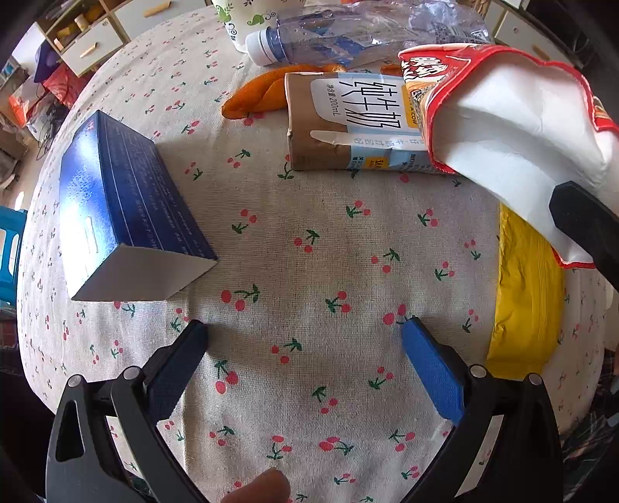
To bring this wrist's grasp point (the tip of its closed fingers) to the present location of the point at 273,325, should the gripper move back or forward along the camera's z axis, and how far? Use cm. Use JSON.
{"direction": "back", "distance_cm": 2.4}

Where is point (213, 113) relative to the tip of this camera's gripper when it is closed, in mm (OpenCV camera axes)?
(-62, -132, 3)

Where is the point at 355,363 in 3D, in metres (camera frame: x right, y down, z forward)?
(0.024, 0.050, 0.102)

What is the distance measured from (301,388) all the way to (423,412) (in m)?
0.067

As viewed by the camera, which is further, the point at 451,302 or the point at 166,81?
the point at 166,81

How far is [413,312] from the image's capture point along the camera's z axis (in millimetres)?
107

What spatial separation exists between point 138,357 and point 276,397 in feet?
0.272

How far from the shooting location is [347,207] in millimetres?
119

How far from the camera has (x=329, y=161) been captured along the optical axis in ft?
0.359

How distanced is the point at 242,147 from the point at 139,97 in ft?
0.519

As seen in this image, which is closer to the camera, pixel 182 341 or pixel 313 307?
pixel 182 341

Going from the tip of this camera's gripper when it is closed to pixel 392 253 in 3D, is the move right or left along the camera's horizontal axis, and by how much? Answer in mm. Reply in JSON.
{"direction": "right", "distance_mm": 44}

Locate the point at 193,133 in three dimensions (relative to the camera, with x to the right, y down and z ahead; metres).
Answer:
(-0.074, -0.082, 0.131)

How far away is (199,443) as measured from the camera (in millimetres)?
91

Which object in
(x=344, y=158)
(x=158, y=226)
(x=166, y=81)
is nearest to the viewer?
(x=158, y=226)

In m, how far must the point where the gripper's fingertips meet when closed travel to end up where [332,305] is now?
0.028

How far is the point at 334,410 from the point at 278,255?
0.081 m

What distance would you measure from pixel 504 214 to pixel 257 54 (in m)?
0.198

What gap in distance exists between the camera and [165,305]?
0.109 metres

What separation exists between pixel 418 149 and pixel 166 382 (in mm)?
147

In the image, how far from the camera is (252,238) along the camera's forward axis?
115mm

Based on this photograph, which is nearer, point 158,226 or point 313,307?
point 158,226

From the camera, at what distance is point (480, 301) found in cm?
10.5

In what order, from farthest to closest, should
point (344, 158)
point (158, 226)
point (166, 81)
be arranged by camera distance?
point (166, 81) → point (344, 158) → point (158, 226)

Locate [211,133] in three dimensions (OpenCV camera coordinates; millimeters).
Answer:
(-60, -79, 130)

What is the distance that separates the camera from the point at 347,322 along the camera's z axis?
0.107 meters

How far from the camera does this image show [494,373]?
0.285 ft
